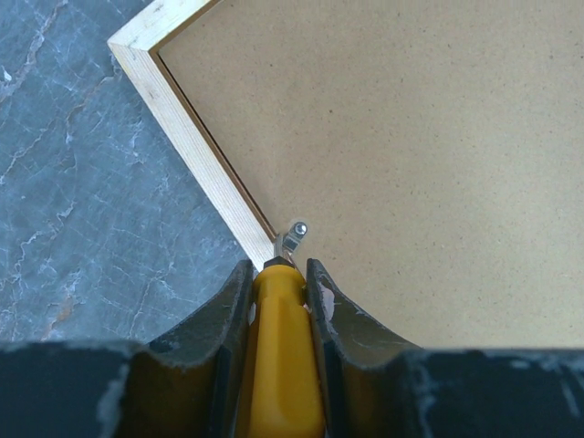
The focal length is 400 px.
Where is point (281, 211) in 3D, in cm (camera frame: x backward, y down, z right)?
(-20.3, -0.4, -0.5)

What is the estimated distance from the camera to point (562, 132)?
0.580 feet

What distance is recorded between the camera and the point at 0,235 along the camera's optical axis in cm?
23.8

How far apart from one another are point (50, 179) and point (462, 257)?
0.751ft

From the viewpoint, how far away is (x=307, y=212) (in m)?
0.20

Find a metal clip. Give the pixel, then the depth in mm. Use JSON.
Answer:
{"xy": [294, 234], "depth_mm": 205}

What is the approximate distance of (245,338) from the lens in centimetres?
7.9

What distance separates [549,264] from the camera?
0.633ft

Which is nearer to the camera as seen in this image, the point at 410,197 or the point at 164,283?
the point at 410,197

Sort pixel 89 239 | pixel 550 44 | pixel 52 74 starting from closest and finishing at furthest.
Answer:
1. pixel 550 44
2. pixel 52 74
3. pixel 89 239

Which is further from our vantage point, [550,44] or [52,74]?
[52,74]

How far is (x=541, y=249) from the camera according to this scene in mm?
192

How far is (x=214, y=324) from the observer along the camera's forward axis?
8.7cm

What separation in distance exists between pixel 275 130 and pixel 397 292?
104 millimetres

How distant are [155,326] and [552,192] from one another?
228 millimetres

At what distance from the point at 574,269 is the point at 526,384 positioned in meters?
0.20

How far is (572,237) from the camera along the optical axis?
0.618 ft

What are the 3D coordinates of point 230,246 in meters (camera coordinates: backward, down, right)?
(-0.221, 0.016, -0.035)

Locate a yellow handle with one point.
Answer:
[286,365]
